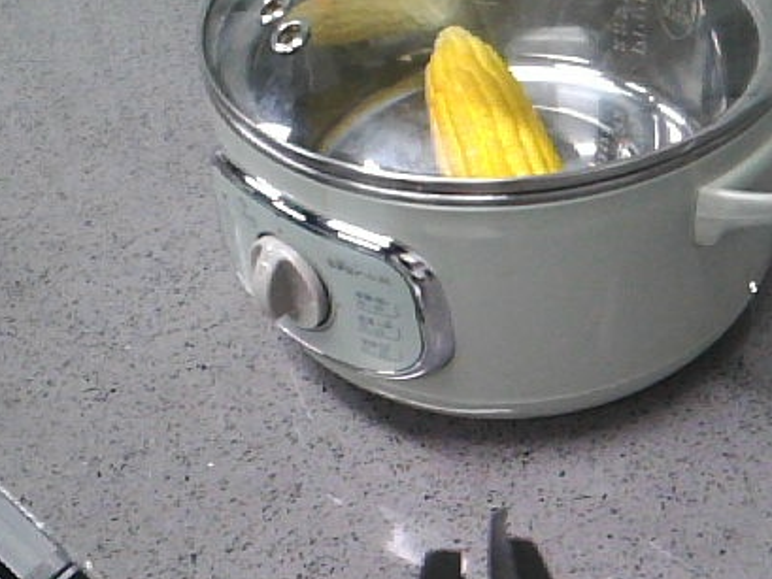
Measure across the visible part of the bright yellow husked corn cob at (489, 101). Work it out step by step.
Real size: about 4.4 cm
Edge pixels: (430, 110), (527, 96)
Size in the image = sqrt((527 - 430)^2 + (110 - 96)^2) = 98 px
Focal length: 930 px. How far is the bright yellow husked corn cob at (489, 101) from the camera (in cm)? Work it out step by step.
Distance = focal length * real size / size in the image = 930 * 4.4 / 98 = 41.8 cm
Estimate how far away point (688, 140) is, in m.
0.30
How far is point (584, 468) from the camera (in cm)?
39.1
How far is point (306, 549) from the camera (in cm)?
37.5
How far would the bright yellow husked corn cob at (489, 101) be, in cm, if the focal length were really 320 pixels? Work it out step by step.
Distance = focal length * real size / size in the image = 320 * 4.4 / 98 = 14.4 cm
